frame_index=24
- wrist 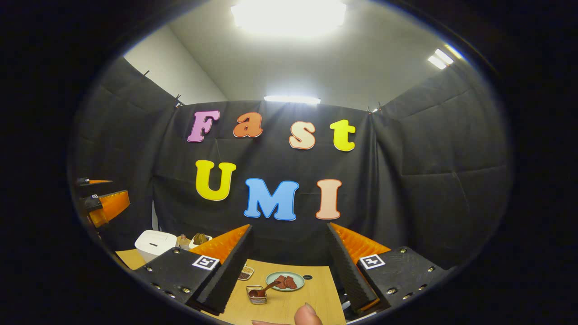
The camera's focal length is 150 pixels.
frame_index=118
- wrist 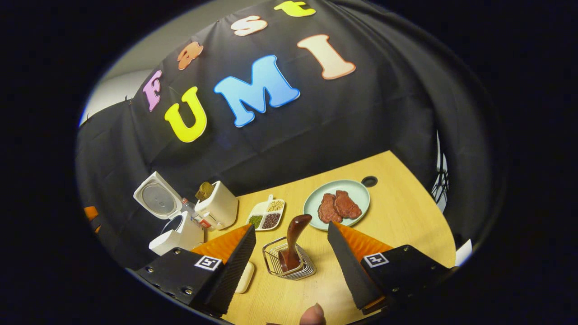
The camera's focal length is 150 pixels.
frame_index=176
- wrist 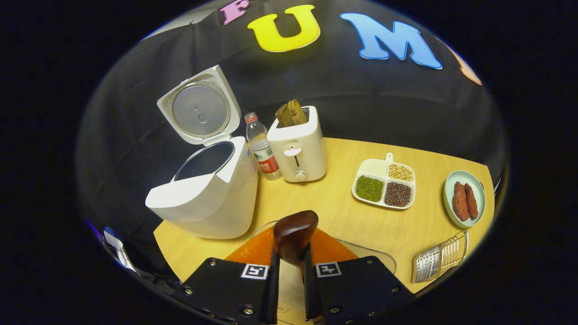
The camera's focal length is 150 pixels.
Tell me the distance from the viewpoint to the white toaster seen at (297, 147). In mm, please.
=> Roughly 307 mm
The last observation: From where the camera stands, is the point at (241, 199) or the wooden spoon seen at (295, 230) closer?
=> The wooden spoon seen at (295, 230)
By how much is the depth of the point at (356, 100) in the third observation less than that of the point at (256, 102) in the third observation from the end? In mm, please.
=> 641 mm
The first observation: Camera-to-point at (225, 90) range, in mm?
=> Roughly 2713 mm
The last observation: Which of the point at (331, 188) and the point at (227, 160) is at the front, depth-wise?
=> The point at (227, 160)
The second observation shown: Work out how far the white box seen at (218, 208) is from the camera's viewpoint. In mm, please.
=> Roughly 514 mm
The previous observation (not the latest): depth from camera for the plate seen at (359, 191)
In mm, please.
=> Roughly 404 mm
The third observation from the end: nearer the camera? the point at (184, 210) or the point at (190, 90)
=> The point at (184, 210)
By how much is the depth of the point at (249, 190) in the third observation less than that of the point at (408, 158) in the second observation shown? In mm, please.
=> 173 mm
